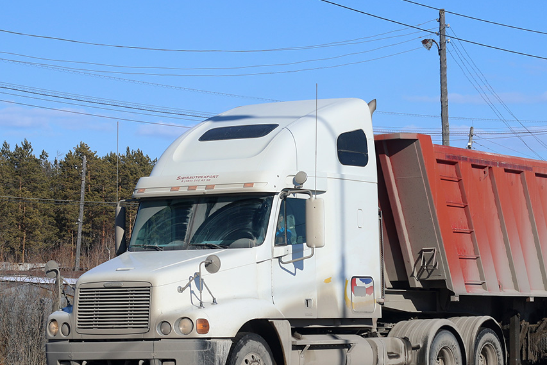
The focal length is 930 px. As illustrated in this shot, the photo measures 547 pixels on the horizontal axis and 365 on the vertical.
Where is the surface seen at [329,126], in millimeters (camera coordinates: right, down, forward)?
(729, -737, 12157)

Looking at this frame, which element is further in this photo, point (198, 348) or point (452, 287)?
point (452, 287)

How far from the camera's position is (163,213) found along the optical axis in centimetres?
1148

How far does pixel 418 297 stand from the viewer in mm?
13560

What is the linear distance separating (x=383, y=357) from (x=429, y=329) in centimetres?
104

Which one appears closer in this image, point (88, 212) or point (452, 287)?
point (452, 287)

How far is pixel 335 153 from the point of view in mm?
12132

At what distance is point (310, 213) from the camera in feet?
35.3

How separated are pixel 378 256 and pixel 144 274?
143 inches

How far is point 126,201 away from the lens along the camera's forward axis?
1205 cm

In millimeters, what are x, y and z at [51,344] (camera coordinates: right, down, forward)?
(-2506, 1835, 10627)

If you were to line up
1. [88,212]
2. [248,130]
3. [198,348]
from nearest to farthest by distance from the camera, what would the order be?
1. [198,348]
2. [248,130]
3. [88,212]

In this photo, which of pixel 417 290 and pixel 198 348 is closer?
pixel 198 348

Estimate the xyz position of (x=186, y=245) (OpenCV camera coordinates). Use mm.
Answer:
(-1024, 745, 11075)

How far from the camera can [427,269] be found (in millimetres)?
12964

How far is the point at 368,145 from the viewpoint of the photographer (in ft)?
41.4

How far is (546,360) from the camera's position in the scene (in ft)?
57.2

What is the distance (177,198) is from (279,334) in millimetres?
2114

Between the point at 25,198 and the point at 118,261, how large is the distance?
6083cm

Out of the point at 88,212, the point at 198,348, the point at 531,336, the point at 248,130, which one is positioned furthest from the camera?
the point at 88,212

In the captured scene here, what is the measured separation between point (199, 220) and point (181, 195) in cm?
41

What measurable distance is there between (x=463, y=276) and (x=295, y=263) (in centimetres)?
318

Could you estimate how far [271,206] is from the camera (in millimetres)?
11042
